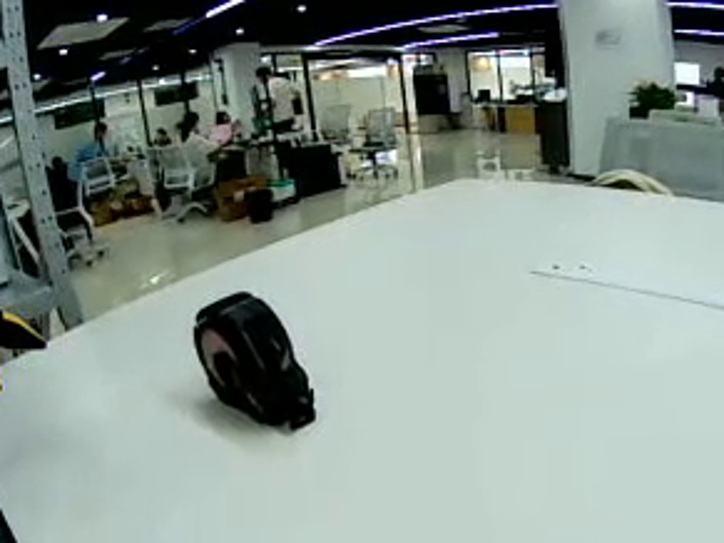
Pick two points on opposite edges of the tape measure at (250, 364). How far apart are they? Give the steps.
Real span ≈ 10.2 cm
Edge pixels: (220, 299), (280, 427)
Apparent span = √((280 − 220)² + (427 − 299)²) = 141 px
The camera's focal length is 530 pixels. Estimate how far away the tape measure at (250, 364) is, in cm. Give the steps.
Distance from the camera = focal length × real span / apparent span = 530 × 10.2 / 141 = 38.3 cm
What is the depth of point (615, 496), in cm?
26.3
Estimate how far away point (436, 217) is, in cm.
89.2
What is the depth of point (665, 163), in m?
1.070
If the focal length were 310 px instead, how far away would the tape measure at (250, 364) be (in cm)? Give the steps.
Distance from the camera = focal length × real span / apparent span = 310 × 10.2 / 141 = 22.4 cm
